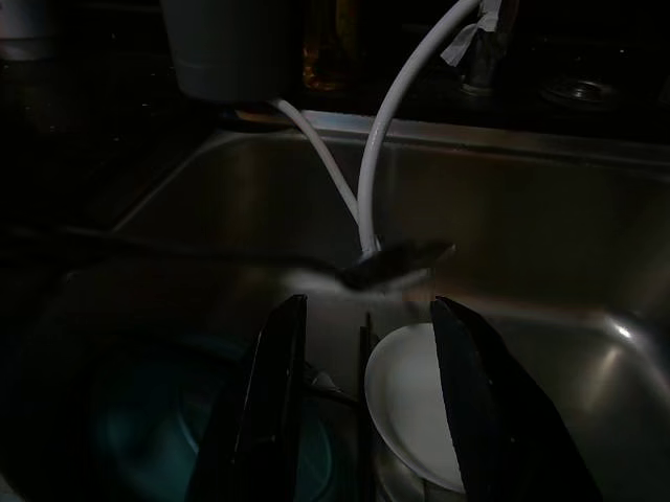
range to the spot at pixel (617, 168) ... 40 centimeters.
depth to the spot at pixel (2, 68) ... 45 centimeters.
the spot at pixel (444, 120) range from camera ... 42 centimeters.
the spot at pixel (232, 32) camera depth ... 37 centimeters.
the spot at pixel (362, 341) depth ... 47 centimeters.
